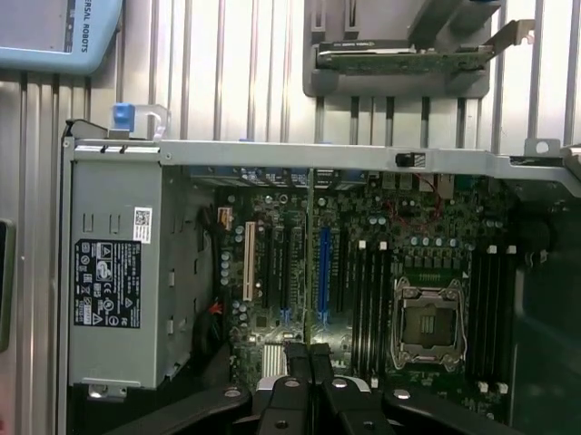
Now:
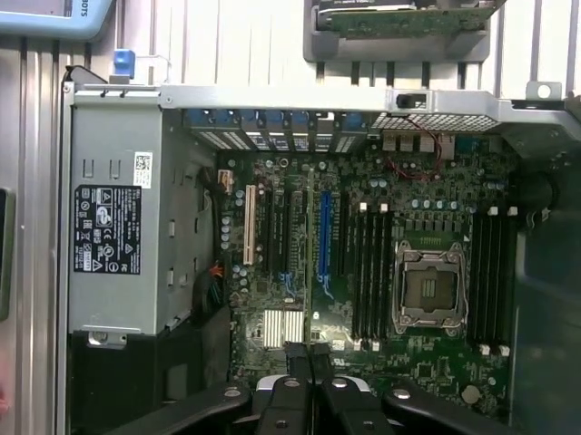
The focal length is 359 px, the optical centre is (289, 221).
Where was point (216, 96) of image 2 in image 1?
[216, 153]
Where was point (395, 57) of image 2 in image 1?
[394, 92]
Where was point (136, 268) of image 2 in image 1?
[136, 322]
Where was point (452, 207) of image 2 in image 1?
[451, 244]
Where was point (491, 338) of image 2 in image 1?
[489, 374]
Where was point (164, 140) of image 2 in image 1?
[164, 193]
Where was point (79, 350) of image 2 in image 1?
[79, 402]
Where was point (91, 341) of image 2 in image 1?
[91, 393]
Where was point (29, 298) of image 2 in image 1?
[29, 330]
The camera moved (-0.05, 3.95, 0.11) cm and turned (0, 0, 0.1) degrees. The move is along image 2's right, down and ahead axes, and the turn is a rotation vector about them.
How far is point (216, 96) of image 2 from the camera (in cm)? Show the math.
Same point in image 1: (216, 153)
Lens distortion: small
Without the rotation = (216, 153) rotated by (0, 0, -0.1) degrees = (216, 153)
Shift in y = 153 - 96 = 57 px
Pixels from centre = 153 - 221 = -68 px
Depth = (focal length · move down - pixels from centre · move ahead) / shift = (359 · 3.95 - (-68) · 0.11) / 57 = (1418.05 - (-7.48)) / 57 = 1425.53 / 57 = 25.0 cm
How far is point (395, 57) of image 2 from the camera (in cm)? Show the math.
Same point in image 1: (394, 92)
Lens distortion: small
Without the rotation = (394, 92) rotated by (0, 0, -0.1) degrees = (394, 92)
Shift in y = 92 - 57 = 35 px
Pixels from centre = 92 - 221 = -129 px
Depth = (focal length · move down - pixels from centre · move ahead) / shift = (359 · 3.95 - (-129) · 0.11) / 35 = (1418.05 - (-14.19)) / 35 = 1432.24 / 35 = 40.9 cm
